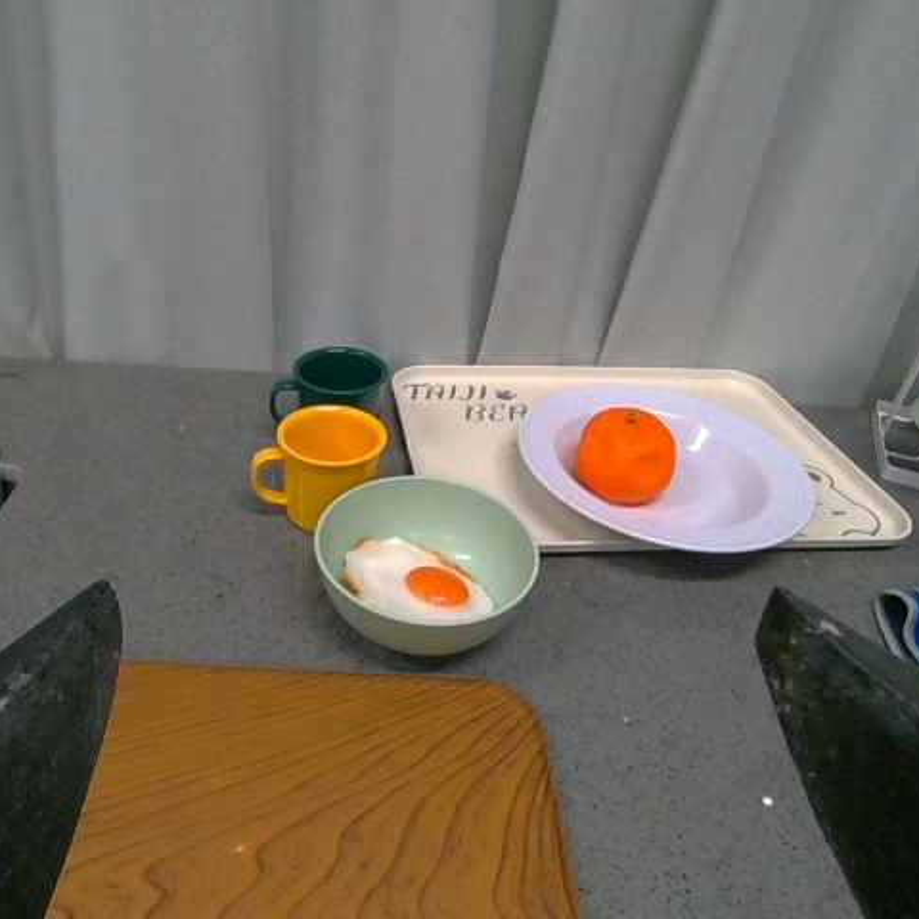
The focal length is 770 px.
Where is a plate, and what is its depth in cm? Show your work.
Position in the image: (739, 496)
Opposite edges: (521, 423), (810, 513)
Span in the image = sqrt((810 - 521)^2 + (513 - 423)^2) = 303 px
True span ≈ 22.4 cm
Depth = focal length * true span / span in the image = 770 * 22.4 / 303 = 56.9 cm
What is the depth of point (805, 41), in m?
0.590
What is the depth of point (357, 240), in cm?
68.0
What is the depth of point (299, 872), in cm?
33.3
